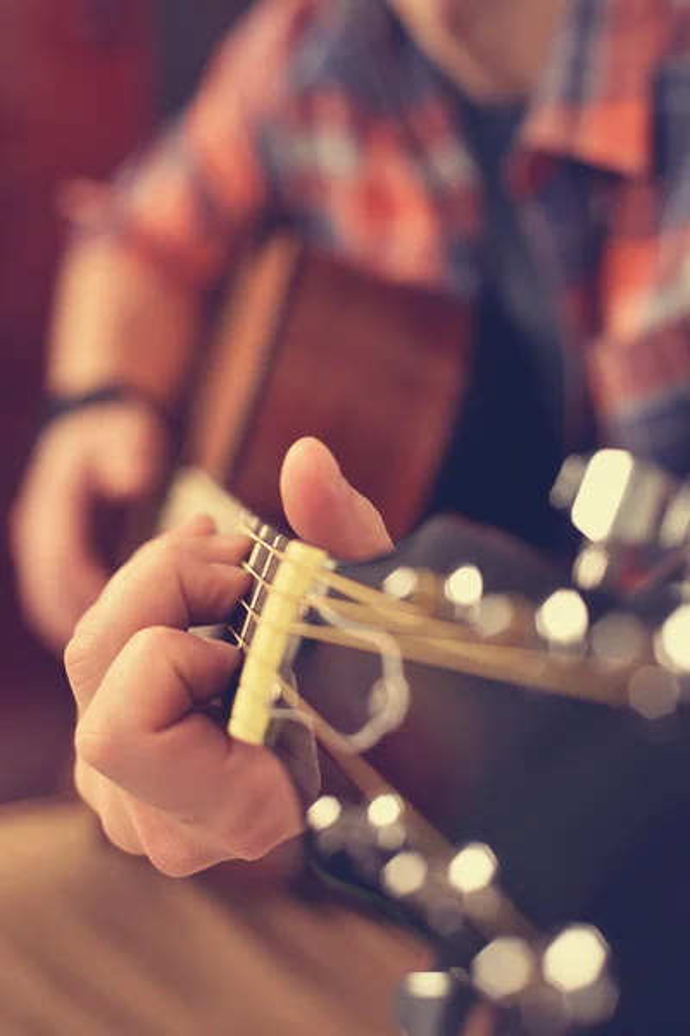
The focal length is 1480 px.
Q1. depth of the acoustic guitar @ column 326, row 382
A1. About 68.6 cm

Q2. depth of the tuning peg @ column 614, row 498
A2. About 35.2 cm

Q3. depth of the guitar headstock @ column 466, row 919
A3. About 35.1 cm

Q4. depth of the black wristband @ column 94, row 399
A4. About 84.5 cm

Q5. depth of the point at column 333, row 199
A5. About 80.0 cm

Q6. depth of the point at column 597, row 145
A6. About 62.3 cm

